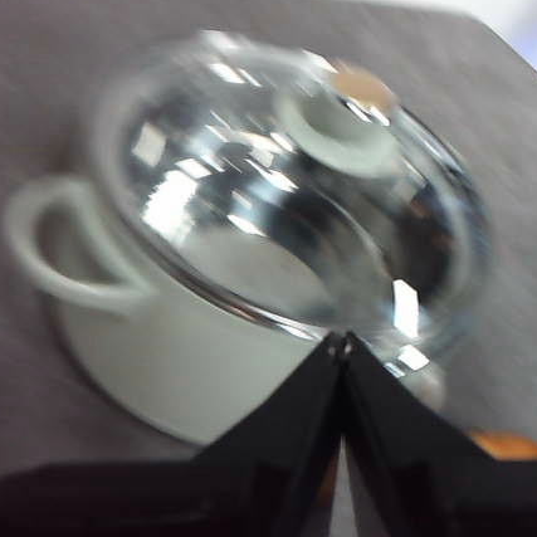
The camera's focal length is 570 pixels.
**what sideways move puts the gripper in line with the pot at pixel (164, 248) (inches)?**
left 2.9 in

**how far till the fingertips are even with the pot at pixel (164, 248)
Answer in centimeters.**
11.8 cm

